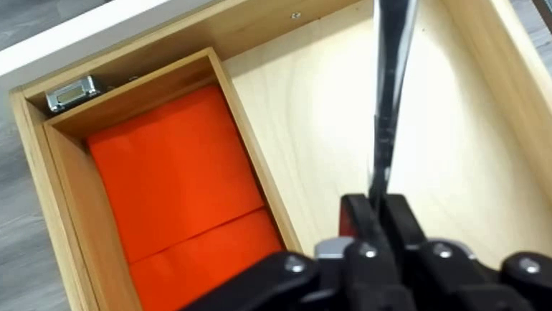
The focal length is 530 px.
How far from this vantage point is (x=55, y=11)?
146.3 cm

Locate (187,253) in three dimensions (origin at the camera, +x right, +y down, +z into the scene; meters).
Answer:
(-0.075, 0.084, 0.446)

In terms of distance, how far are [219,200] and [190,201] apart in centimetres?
2.6

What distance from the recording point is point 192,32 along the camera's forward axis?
1.418 feet

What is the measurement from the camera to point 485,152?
17.43 inches

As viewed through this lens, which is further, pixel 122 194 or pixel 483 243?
pixel 122 194

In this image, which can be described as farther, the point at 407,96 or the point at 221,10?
the point at 407,96

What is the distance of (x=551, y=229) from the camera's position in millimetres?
420

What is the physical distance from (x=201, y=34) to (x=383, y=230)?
1.056 feet

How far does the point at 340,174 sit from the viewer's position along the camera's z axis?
0.458 m

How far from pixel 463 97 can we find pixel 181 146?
251 mm

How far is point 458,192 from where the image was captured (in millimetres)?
439

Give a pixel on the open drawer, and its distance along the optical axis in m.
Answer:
(464,135), 0.449 m

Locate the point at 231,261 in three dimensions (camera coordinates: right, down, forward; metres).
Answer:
(-0.038, 0.089, 0.438)

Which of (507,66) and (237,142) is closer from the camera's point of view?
(507,66)

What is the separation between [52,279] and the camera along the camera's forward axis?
4.150ft

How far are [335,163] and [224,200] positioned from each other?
0.102m

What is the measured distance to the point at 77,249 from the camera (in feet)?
1.317
